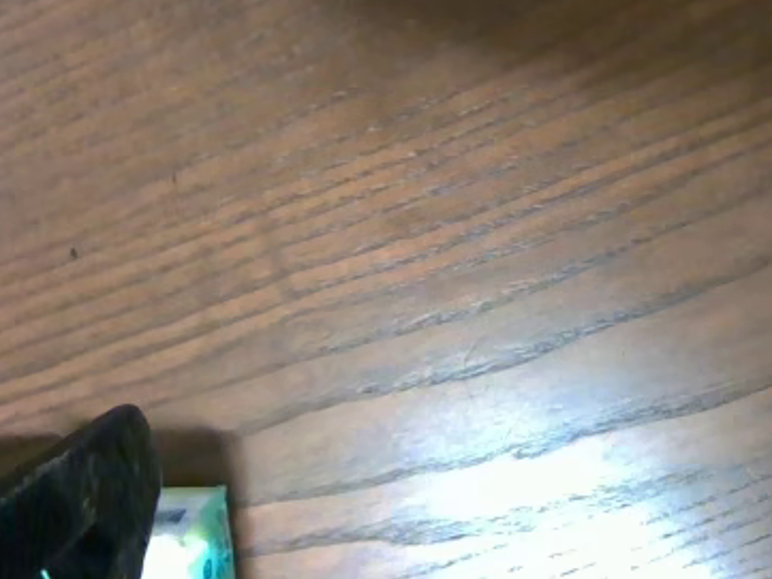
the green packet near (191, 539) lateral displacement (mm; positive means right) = -77
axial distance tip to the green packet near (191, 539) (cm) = 5.3
